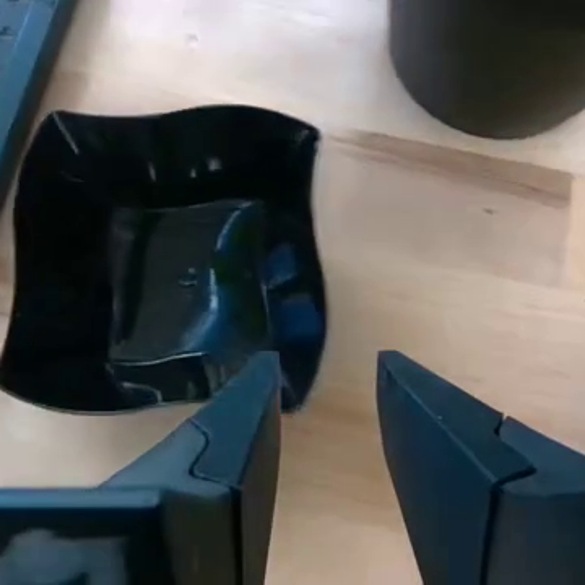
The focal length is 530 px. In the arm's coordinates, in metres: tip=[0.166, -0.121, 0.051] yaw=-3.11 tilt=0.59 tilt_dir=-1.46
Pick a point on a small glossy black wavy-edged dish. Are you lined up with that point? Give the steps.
Small glossy black wavy-edged dish: at (171, 285)
Going straight down, the gripper lands at: (333, 392)
Error right in the picture ≈ -0.054 m
Error up in the picture ≈ 0.036 m
Picture right, in the arm's axes = (cos(yaw), sin(yaw)) = (cos(-3.11), sin(-3.11)) = (-1.000, -0.032)
Picture up, in the arm's axes = (-sin(yaw), cos(yaw)) = (0.032, -1.000)
Move = error right · picture right + error up · picture up = -0.054 · (-1.000, -0.032) + 0.036 · (0.032, -1.000) = (0.055, -0.034) m
Target = tip + move = (0.166, -0.121) + (0.055, -0.034) = (0.221, -0.155) m
Length of the move = √(0.055² + (-0.034)²) = 0.065 m
Lined up (within 0.02 m)? 0.065 ≥ 0.02, so no
